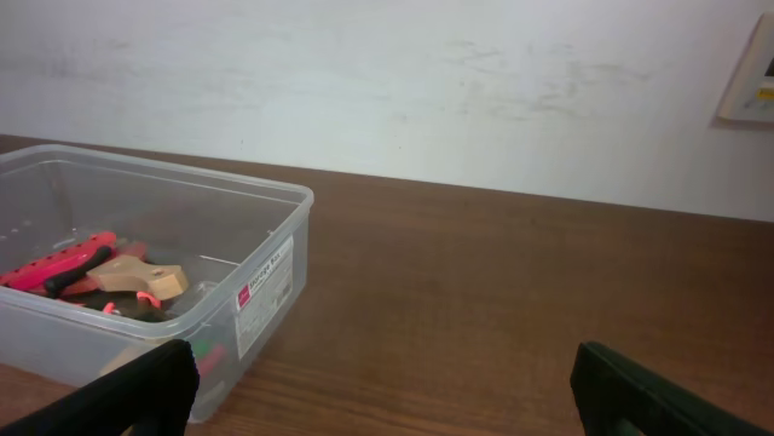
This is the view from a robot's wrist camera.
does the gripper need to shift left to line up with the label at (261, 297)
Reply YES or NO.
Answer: YES.
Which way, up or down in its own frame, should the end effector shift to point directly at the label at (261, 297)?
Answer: Down.
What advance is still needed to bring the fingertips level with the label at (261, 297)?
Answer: Approximately 16.5 cm.
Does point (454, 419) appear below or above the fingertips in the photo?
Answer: Below.
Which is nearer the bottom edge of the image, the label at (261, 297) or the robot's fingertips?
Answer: The robot's fingertips.
